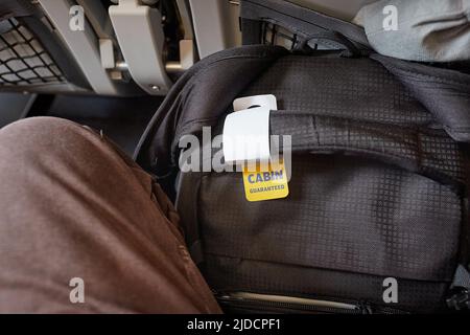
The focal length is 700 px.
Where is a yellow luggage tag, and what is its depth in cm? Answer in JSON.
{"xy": [265, 182], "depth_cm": 82.1}
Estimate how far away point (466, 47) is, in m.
0.796
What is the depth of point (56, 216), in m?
0.717
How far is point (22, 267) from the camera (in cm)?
68.9
